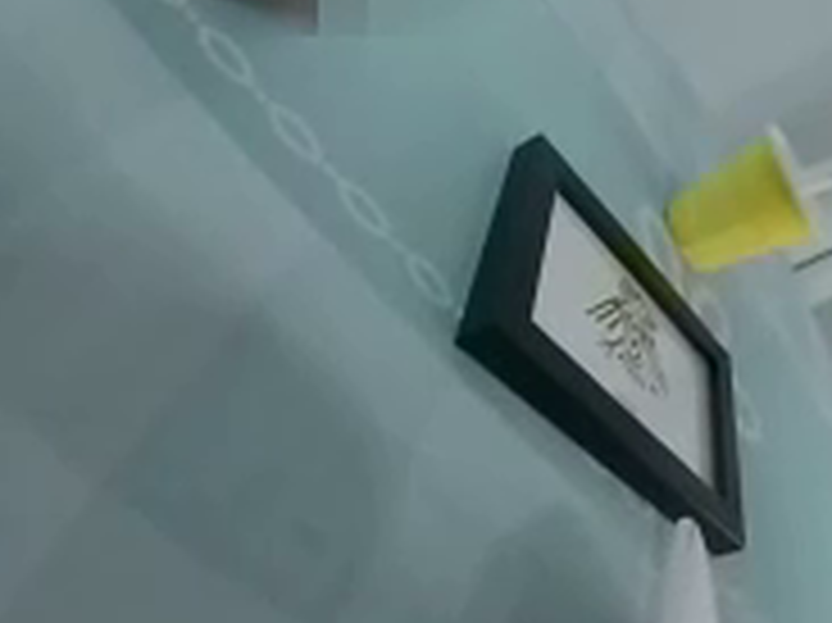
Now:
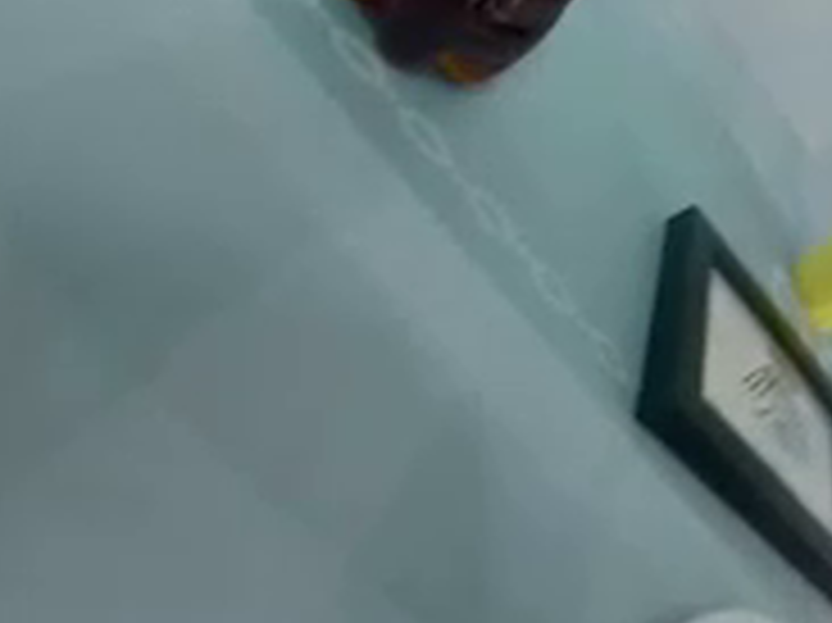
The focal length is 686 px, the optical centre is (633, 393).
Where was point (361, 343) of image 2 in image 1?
[135, 260]
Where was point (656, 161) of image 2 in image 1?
[510, 99]
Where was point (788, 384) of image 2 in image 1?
[646, 318]
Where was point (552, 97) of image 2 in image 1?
[387, 26]
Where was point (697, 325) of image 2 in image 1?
[533, 250]
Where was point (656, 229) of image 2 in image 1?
[499, 160]
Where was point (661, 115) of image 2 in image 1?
[519, 51]
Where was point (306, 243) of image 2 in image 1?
[83, 161]
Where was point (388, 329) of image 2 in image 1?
[167, 247]
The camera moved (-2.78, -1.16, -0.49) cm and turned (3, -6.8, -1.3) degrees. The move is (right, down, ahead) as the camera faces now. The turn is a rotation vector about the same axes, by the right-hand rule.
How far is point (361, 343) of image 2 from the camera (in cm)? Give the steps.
In image 1: (135, 260)
Lens distortion: too large to triangulate
Estimated depth ≈ 13.5 cm
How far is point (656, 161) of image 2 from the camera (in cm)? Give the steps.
In image 1: (510, 99)
Lens distortion: too large to triangulate
Estimated depth ≈ 30.2 cm
